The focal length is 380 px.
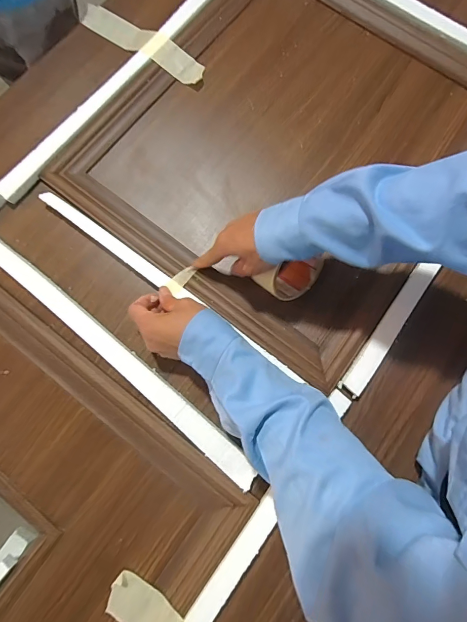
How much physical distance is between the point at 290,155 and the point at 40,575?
2.089 ft

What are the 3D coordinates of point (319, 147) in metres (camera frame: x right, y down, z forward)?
(0.138, -0.263, 0.568)

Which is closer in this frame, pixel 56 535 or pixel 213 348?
pixel 213 348

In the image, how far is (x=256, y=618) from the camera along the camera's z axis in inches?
19.75

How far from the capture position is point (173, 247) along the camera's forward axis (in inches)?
21.37

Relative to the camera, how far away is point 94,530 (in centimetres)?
50.3

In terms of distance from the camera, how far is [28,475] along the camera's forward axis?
1.699 feet

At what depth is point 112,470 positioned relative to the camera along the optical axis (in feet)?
1.685

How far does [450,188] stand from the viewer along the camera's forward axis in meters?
0.304

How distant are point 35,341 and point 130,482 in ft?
0.724

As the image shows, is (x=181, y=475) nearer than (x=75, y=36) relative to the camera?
Yes

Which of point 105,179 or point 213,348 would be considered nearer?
point 213,348

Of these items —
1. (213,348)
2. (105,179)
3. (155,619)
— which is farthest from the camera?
(105,179)

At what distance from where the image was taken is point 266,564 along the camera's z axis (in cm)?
51.4

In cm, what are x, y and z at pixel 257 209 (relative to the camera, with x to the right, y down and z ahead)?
(3.7, -15.9, 56.3)

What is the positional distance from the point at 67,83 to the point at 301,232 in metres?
0.507

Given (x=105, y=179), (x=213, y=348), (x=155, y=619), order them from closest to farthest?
(x=213, y=348), (x=155, y=619), (x=105, y=179)

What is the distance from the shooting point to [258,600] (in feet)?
1.658

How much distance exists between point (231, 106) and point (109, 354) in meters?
0.421

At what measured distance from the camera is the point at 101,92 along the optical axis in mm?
567

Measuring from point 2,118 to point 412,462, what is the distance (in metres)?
0.790

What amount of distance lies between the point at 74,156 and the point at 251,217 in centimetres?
31.8

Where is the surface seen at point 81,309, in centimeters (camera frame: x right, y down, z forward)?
(-20.4, -0.7, 52.9)
